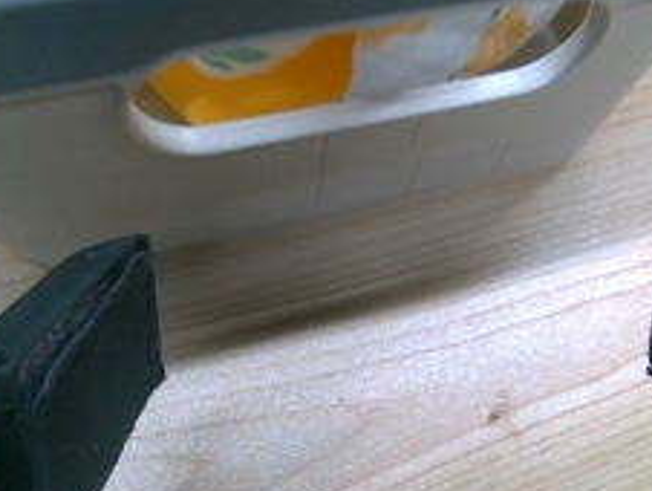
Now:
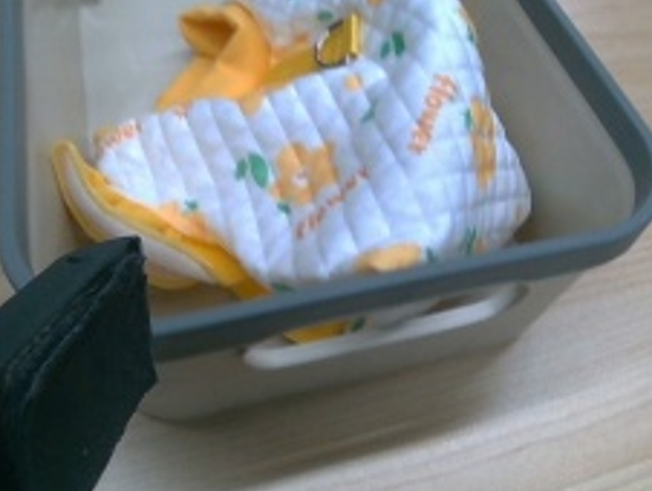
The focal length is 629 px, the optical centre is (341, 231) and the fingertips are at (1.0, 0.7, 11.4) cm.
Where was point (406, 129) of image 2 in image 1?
out of view
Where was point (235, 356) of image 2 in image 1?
[110, 113]
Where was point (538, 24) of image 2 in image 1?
out of view
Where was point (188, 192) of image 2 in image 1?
out of view
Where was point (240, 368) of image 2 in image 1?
[125, 141]
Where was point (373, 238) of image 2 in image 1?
out of view
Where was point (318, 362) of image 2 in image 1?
[266, 150]
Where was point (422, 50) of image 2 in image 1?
out of view
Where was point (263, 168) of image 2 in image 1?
out of view
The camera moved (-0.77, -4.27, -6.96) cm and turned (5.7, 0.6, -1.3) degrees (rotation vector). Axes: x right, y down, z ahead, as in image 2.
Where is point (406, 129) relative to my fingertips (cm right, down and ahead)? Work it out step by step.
Match in image 1: out of view, so can't triangulate
Depth ≈ 19.5 cm
Right of the camera = (x - centre x) × depth / focal length = (406 - 341) × 19.5 / 629 = 2.0 cm
Down from the camera = (y - centre y) × depth / focal length = (129 - 231) × 19.5 / 629 = -3.2 cm
Offset = (right, down, depth) - fingertips = (2.0, -3.2, 19.5) - (1.0, 0.7, 11.4) = (1.0, -3.9, 8.1) cm
Between the fingers? no
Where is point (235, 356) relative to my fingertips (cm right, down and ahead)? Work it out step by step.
Match in image 1: (110, 113)
Lens distortion: small
Corrected for the turn = (110, 113) rotated by (-5.7, -0.6, 1.3) degrees = (108, 171)
Parallax in y = 171 - 356 = -185 px
Pixels from centre = 171 - 231 = -60 px
Depth = (focal length × move down - pixels from centre × move ahead) / parallax = (629 × (-4.27) - (-60) × (-6.96)) / (-185) = (-2685.83 - 417.6) / (-185) = -3103.43 / (-185) = 16.8 cm
Right of the camera = (x - centre x) × depth / focal length = (235 - 341) × 16.8 / 629 = -2.8 cm
Down from the camera = (y - centre y) × depth / focal length = (356 - 231) × 16.8 / 629 = 3.3 cm
Offset = (right, down, depth) - fingertips = (-2.8, 3.3, 16.8) - (1.0, 0.7, 11.4) = (-3.8, 2.6, 5.4) cm
Between the fingers? no
